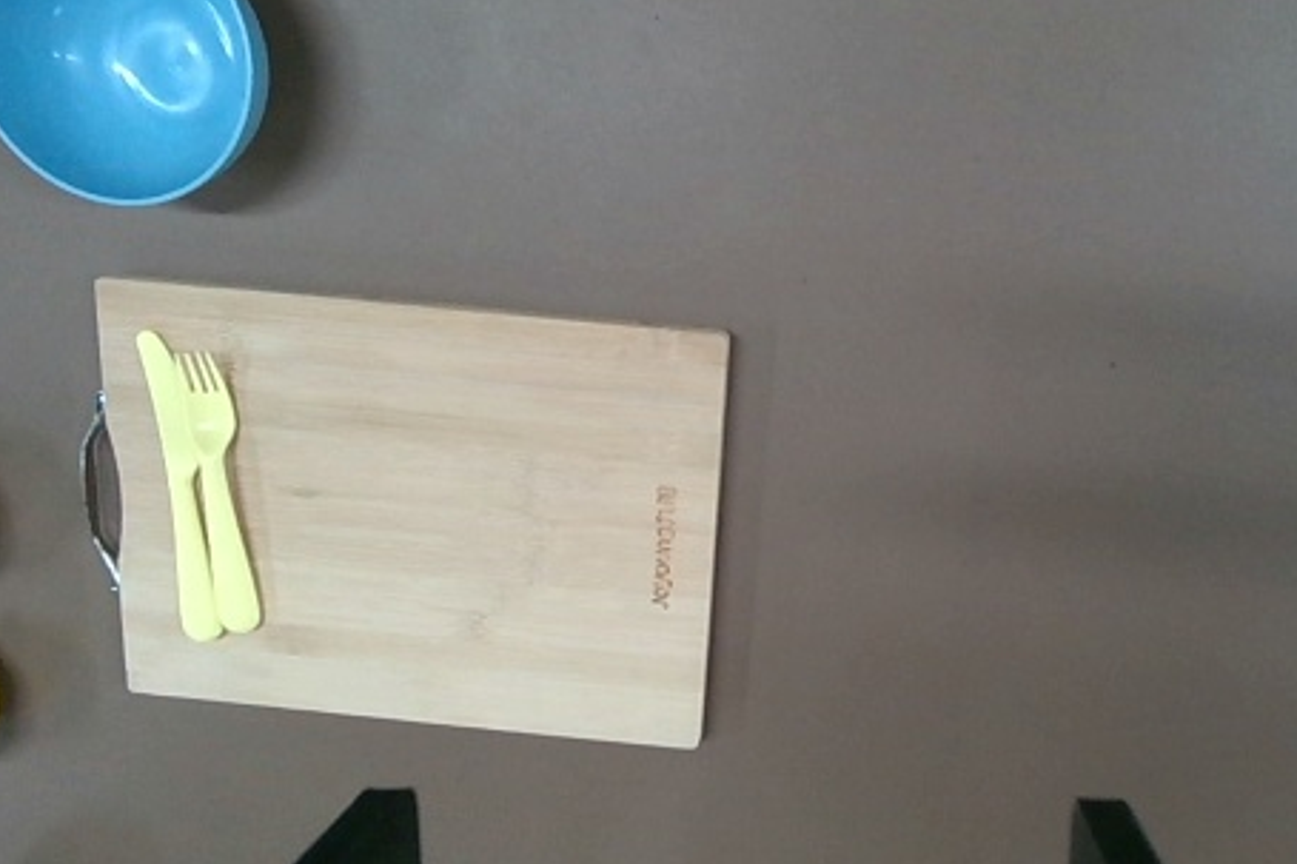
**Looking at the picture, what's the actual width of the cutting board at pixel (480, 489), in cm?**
about 32.6cm

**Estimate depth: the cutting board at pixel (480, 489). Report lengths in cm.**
about 59.2cm

